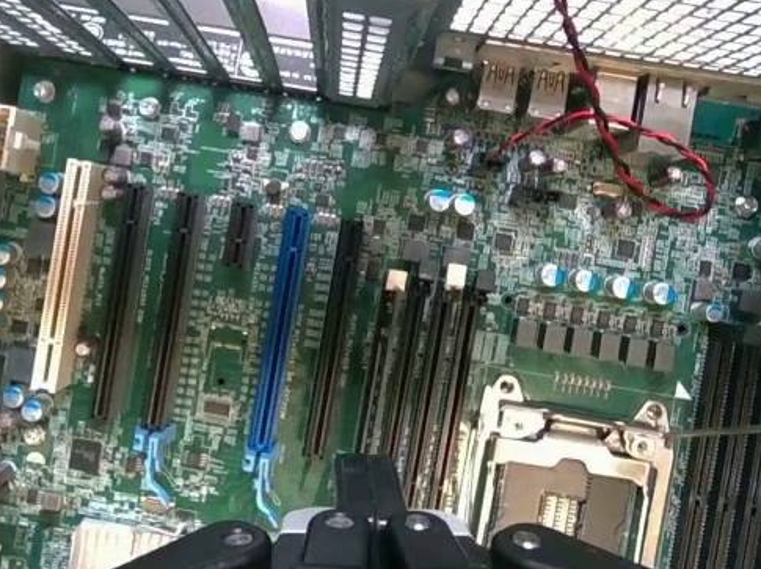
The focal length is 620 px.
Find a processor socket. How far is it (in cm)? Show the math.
Location: (579, 475)
Edges: (468, 454), (668, 490)
Apparent span = √((668 − 468)² + (490 − 454)²) = 203 px
True span ≈ 7.7 cm
Depth = focal length × true span ÷ apparent span = 620 × 7.7 ÷ 203 = 23.5 cm
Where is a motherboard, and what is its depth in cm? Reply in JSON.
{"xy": [248, 284], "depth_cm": 23.7}
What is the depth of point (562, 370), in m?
0.232
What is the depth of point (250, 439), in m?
0.227
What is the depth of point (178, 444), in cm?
23.8
